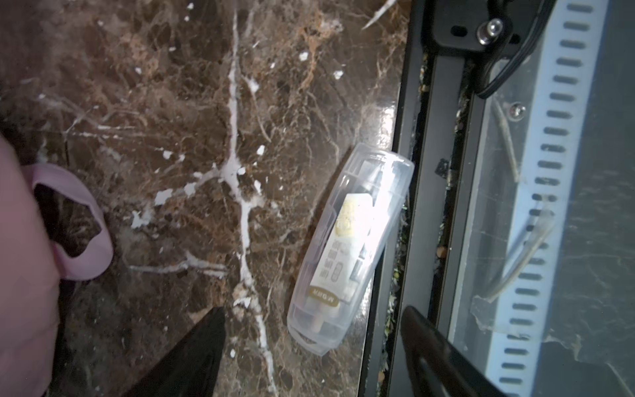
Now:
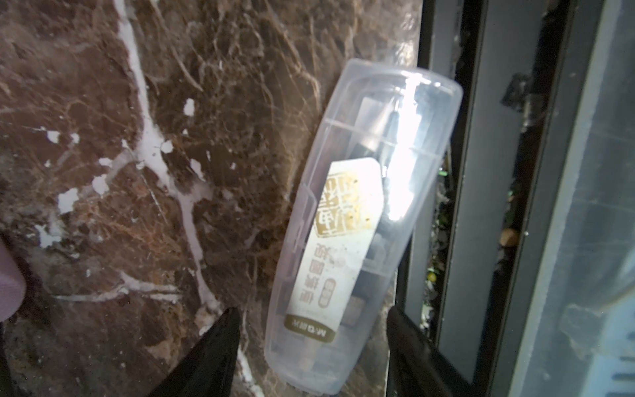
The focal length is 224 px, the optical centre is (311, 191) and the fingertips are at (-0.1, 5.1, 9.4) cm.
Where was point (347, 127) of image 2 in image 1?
[354, 175]
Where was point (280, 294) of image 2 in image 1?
[307, 272]
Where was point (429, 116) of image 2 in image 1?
[398, 175]
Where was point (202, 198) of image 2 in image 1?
[257, 206]
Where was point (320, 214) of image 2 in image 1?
[338, 222]
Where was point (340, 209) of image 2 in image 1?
[349, 221]
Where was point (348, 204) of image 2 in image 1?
[353, 218]
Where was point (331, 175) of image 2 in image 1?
[345, 201]
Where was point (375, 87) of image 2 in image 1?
[371, 157]
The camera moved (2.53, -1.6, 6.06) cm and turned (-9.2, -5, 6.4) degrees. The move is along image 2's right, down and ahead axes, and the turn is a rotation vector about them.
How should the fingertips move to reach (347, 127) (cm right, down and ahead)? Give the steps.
Same point in image 1: (354, 175)
Lens distortion: small
With the camera's turn undone = (354, 175) rotated by (9.2, 5, -6.4) degrees = (372, 131)
Shift in x = 372 - 347 = 25 px
Pixels from centre = 372 - 311 = 61 px
Depth = (focal length · move right - pixels from centre · move ahead) / shift = (224 · 2.53 - 61 · 6.06) / 25 = (566.72 - 369.66) / 25 = 197.06 / 25 = 7.9 cm
Right of the camera ≈ 1.3 cm
Down from the camera ≈ -2.1 cm
Offset = (right, down, depth) - fingertips = (1.3, -2.1, 7.9) - (-0.1, 5.1, 9.4) = (1.4, -7.2, -1.5) cm
Between the fingers? no
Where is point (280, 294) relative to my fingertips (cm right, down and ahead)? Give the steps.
Same point in image 1: (307, 272)
Lens distortion: small
With the camera's turn undone = (307, 272) rotated by (9.2, 5, -6.4) degrees = (333, 232)
Shift in y = 232 - 294 = -62 px
Pixels from centre = 232 - 191 = 41 px
Depth = (focal length · move down - pixels from centre · move ahead) / shift = (224 · (-1.6) - 41 · 6.06) / (-62) = (-358.4 - 248.46) / (-62) = -606.86 / (-62) = 9.8 cm
Right of the camera ≈ -1.3 cm
Down from the camera ≈ 4.2 cm
Offset = (right, down, depth) - fingertips = (-1.3, 4.2, 9.8) - (-0.1, 5.1, 9.4) = (-1.2, -0.9, 0.4) cm
Between the fingers? maybe
